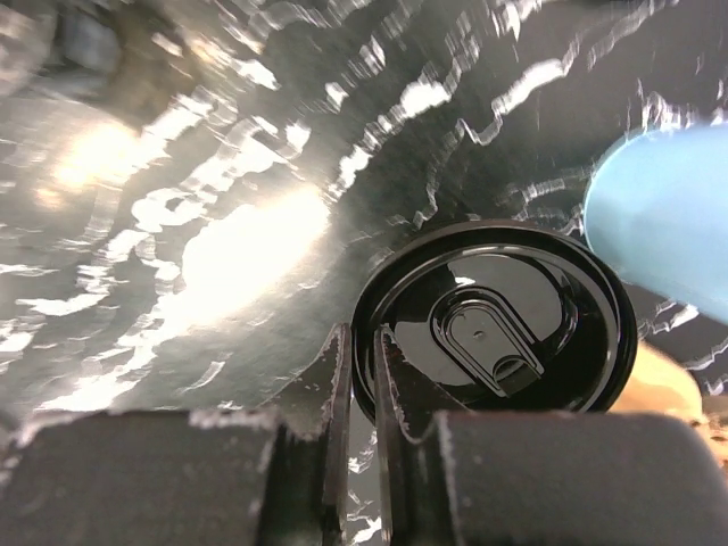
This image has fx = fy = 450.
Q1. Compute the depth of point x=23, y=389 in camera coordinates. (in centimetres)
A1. 32.0 cm

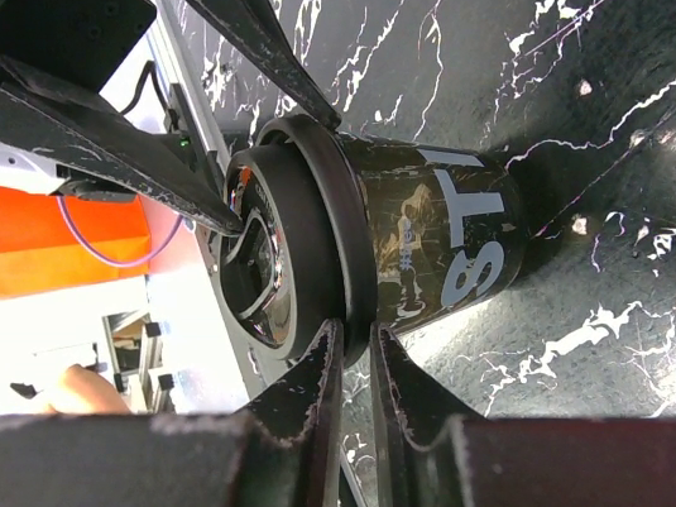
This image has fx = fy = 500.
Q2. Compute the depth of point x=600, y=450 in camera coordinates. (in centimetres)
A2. 3.2 cm

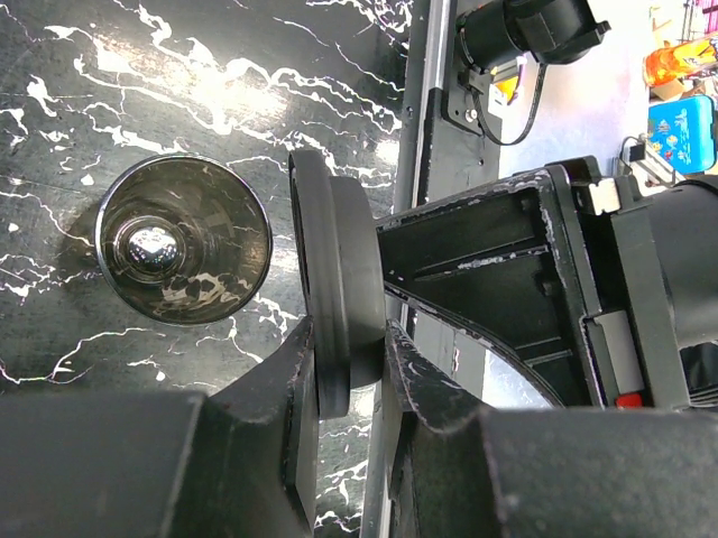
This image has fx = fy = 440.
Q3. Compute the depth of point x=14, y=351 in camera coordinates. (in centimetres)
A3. 25.1 cm

